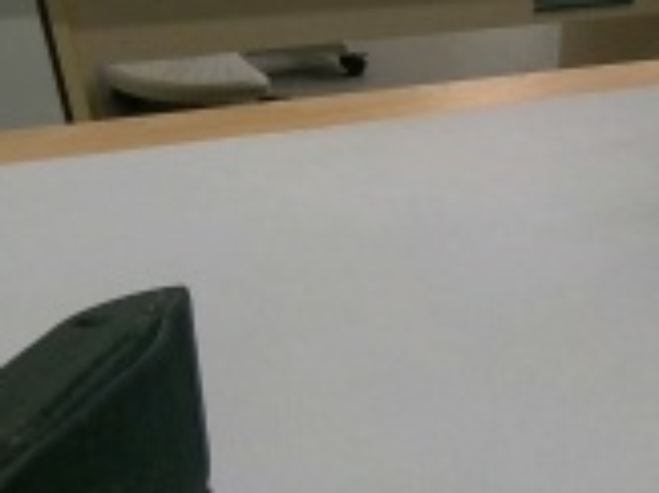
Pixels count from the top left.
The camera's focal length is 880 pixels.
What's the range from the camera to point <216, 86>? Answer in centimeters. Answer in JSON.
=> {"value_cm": 195.1}
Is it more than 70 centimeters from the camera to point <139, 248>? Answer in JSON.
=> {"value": false}
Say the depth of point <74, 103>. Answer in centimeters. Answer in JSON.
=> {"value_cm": 147.1}
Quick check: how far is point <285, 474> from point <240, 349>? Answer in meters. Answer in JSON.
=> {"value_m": 0.063}
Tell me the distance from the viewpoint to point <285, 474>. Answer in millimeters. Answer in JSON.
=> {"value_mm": 251}
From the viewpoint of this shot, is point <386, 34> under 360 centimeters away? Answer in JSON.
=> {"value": true}
